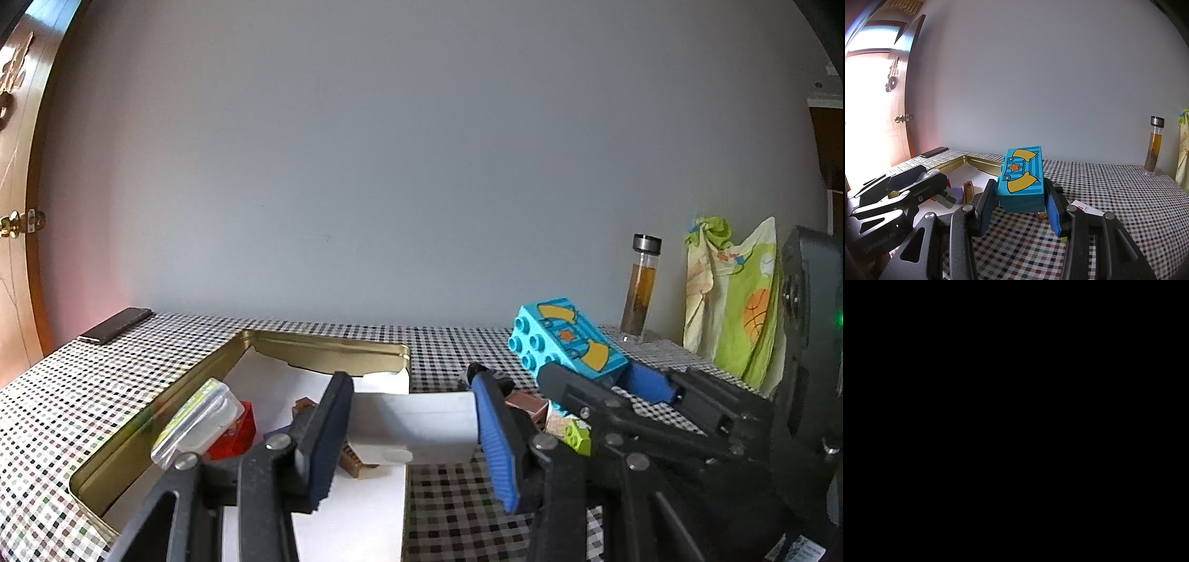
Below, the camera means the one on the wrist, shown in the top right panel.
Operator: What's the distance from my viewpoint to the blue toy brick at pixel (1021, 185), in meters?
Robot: Around 0.102 m
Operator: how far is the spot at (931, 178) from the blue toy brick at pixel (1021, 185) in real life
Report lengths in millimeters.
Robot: Around 81 mm
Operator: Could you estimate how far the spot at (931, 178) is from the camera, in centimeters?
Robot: Around 9.7 cm
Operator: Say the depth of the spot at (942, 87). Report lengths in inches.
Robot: Around 23.8 in
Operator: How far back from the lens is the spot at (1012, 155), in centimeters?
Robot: Around 13.4 cm
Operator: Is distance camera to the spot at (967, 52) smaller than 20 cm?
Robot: No
